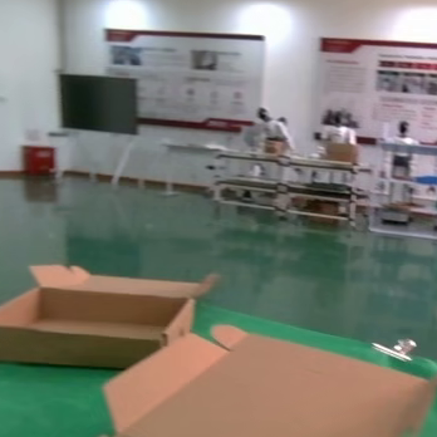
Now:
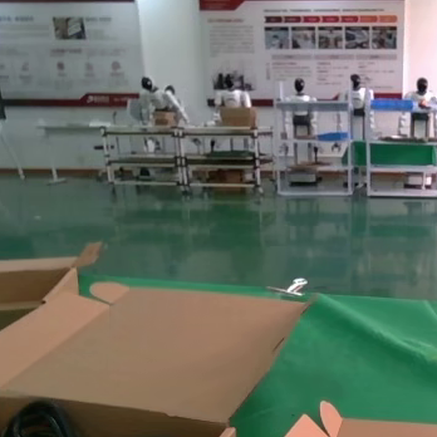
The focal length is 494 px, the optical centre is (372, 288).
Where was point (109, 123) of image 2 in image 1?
[224, 146]
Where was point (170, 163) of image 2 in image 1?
[271, 189]
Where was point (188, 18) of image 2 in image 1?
[309, 57]
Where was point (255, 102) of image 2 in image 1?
[359, 139]
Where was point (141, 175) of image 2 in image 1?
[244, 196]
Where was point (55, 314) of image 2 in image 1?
[179, 356]
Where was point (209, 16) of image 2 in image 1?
[327, 57]
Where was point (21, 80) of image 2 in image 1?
[156, 102]
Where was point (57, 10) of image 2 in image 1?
[196, 44]
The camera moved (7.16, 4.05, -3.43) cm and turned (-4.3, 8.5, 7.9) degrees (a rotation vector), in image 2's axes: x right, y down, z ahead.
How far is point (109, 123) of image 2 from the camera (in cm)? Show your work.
In image 1: (224, 146)
Lens distortion: small
With the camera's turn undone = (224, 146) rotated by (4.3, -8.5, -7.9) degrees = (112, 124)
Parallax in x = 112 - 109 = 3 px, too small to triangulate
Depth ≈ 600.8 cm
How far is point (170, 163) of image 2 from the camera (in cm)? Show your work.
In image 1: (271, 189)
Lens distortion: small
With the camera's turn undone = (271, 189) rotated by (4.3, -8.5, -7.9) degrees = (173, 166)
Parallax in x = 173 - 170 = 3 px, too small to triangulate
Depth ≈ 558.0 cm
